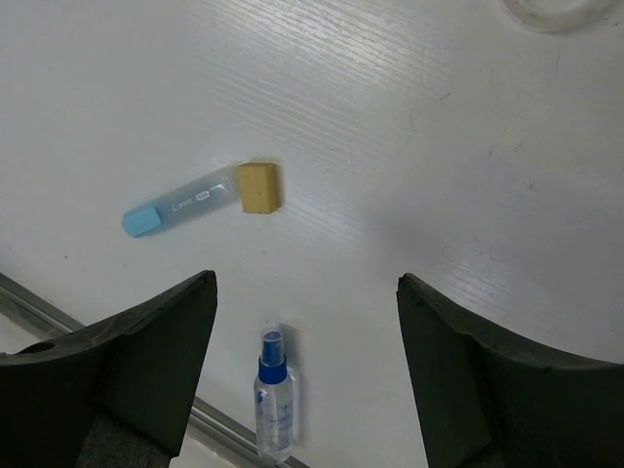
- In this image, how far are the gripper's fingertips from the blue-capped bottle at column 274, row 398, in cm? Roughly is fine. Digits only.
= 19
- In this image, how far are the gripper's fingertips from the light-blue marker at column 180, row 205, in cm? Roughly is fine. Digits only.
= 17
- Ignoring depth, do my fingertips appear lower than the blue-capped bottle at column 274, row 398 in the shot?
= no
